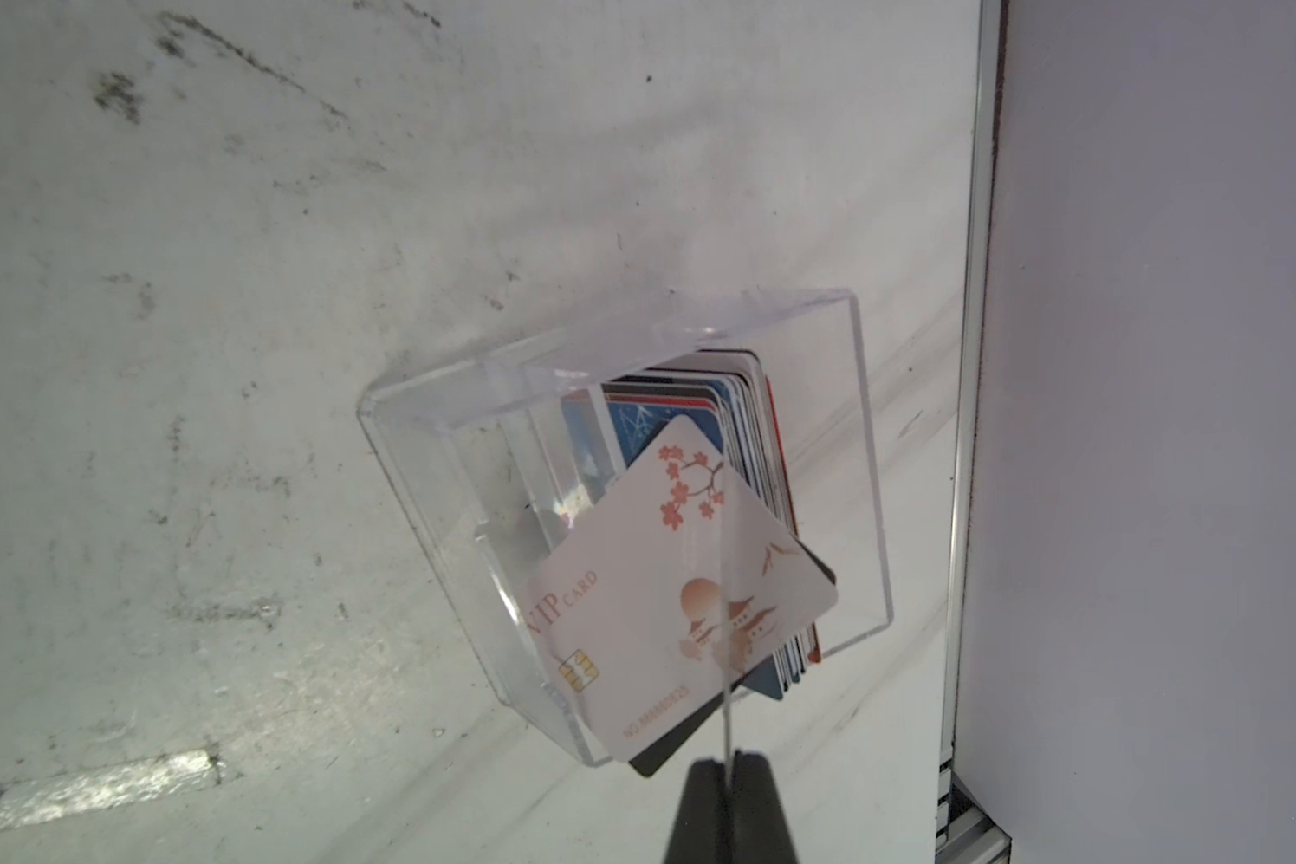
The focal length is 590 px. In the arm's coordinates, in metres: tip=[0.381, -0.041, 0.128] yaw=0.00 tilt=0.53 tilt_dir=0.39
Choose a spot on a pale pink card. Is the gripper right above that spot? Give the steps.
Pale pink card: at (639, 600)
Going straight down, the gripper lands at: (604, 604)
Gap right in the image ≈ 0.008 m
Gap up in the image ≈ 0.002 m
Image right, in the arm's axes = (cos(yaw), sin(yaw)) = (cos(0.00), sin(0.00)) = (1.000, 0.000)
Image up, in the arm's axes = (-sin(yaw), cos(yaw)) = (0.000, 1.000)
Move = gap right * image right + gap up * image up = 0.008 * (1.000, 0.000) + 0.002 * (0.000, 1.000) = (0.008, 0.002) m
Target = tip + move = (0.381, -0.041) + (0.008, 0.002) = (0.389, -0.039) m
Distance to move = sqrt(0.008^2 + 0.002^2) = 0.008 m
Lined up (within 0.02 m)? 0.008 < 0.02, so yes
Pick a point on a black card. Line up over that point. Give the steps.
Black card: at (657, 756)
Going straight down, the gripper lands at: (604, 604)
Gap right in the image ≈ 0.011 m
Gap up in the image ≈ -0.043 m
Image right, in the arm's axes = (cos(yaw), sin(yaw)) = (cos(0.00), sin(0.00)) = (1.000, 0.000)
Image up, in the arm's axes = (-sin(yaw), cos(yaw)) = (0.000, 1.000)
Move = gap right * image right + gap up * image up = 0.011 * (1.000, 0.000) + (-0.043) * (0.000, 1.000) = (0.011, -0.043) m
Target = tip + move = (0.381, -0.041) + (0.011, -0.043) = (0.392, -0.084) m
Distance to move = sqrt(0.011^2 + (-0.043)^2) = 0.044 m
Already lined up (within 0.02 m)? 0.044 >= 0.02, so no
